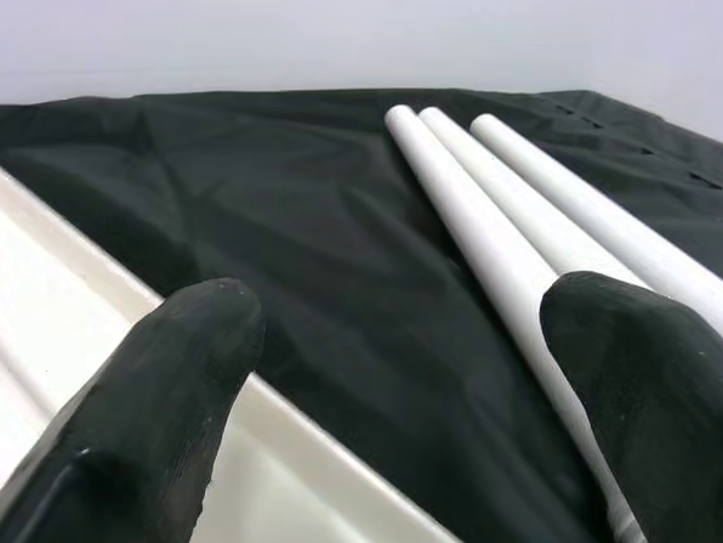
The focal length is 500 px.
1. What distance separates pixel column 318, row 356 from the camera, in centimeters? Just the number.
20.7
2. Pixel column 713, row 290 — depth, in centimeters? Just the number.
23.4
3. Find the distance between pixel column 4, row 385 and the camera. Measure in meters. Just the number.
0.176
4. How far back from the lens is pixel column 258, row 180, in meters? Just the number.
0.321
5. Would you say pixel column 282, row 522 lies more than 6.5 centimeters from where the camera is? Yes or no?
yes
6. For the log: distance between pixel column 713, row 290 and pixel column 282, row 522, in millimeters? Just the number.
220
